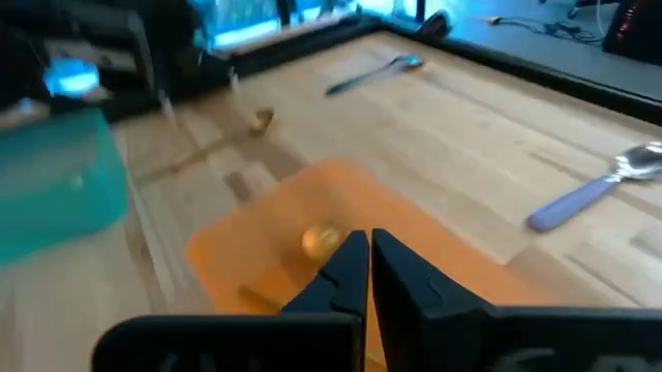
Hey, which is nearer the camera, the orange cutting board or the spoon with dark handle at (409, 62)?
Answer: the orange cutting board
